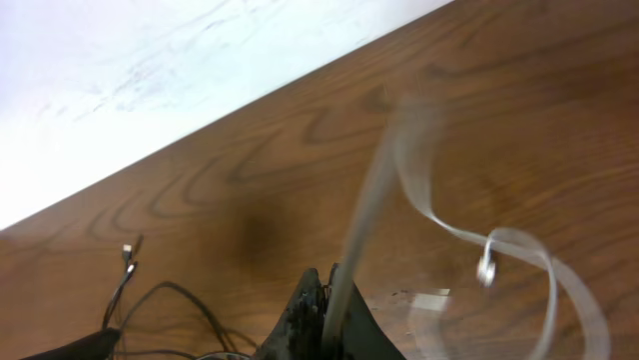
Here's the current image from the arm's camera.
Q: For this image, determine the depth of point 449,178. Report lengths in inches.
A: About 13.1 in.
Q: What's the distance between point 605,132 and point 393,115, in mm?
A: Estimated: 192 mm.
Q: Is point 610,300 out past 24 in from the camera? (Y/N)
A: N
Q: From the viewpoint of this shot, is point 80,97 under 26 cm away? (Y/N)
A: N
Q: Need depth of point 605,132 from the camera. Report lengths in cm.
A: It's 27.7 cm away.
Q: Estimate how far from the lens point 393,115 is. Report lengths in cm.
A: Depth: 37.8 cm.
